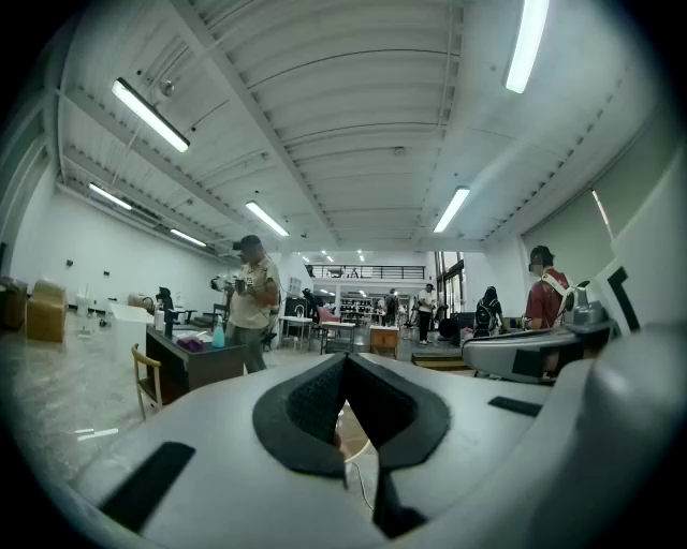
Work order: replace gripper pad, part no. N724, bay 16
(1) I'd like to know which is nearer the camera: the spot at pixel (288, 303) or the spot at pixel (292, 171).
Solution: the spot at pixel (292, 171)
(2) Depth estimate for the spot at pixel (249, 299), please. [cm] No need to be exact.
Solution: 127 centimetres
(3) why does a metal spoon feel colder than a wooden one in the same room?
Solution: Metal conducts heat away from your hand faster than wood does.
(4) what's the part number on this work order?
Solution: N724
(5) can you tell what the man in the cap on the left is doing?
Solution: He's standing by a dark desk and holding some kind of device up in front of him, but the exact task isn't clear.
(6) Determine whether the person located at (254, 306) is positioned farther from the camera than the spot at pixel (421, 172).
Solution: no
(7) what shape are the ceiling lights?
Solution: They're long, narrow bars.
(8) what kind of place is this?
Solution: It's a large, bright indoor room with white walls, a high ceiling and a shiny floor.
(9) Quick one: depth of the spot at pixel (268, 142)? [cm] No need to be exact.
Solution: 131 centimetres
